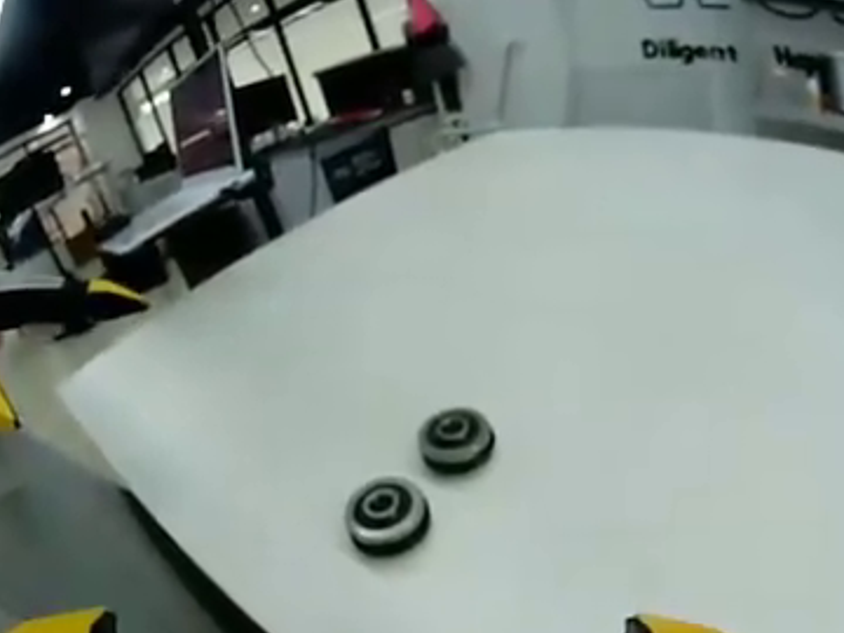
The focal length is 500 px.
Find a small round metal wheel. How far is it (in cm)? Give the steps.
Location: (390, 516)
Endpoints: (345, 516), (430, 516)
Size in pixels = 430 − 345 = 85 px
Actual size ≈ 4.3 cm
Distance from the camera = focal length × actual size / size in pixels = 500 × 4.3 / 85 = 25.3 cm
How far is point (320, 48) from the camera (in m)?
3.281
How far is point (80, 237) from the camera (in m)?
3.589
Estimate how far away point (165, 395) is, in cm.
45.4
